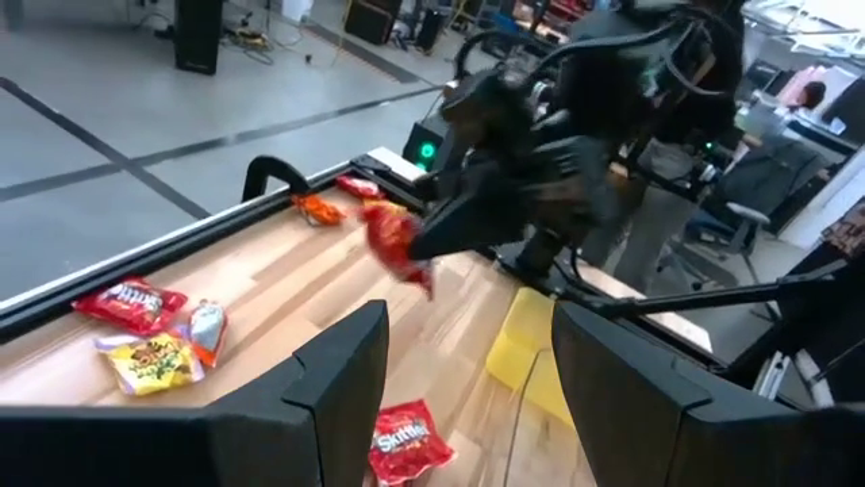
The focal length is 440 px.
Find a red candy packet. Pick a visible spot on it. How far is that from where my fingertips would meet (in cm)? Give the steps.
Where the fingertips would meet: pixel (475, 323), depth ≈ 11.0 cm
Red candy packet: pixel (137, 306), depth ≈ 41.6 cm
Ahead = object depth - fingertip depth = 41.6 - 11.0 = 30.6 cm
Right of the fingertips ≈ -29.6 cm
Down from the fingertips ≈ 3.8 cm
Total distance = sqrt(ahead^2 + right^2 + down^2) = sqrt(30.6^2 + (-29.6)^2 + 3.8^2) = 42.7 cm
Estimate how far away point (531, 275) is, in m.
0.741
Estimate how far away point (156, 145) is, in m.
2.238
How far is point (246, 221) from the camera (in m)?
0.594
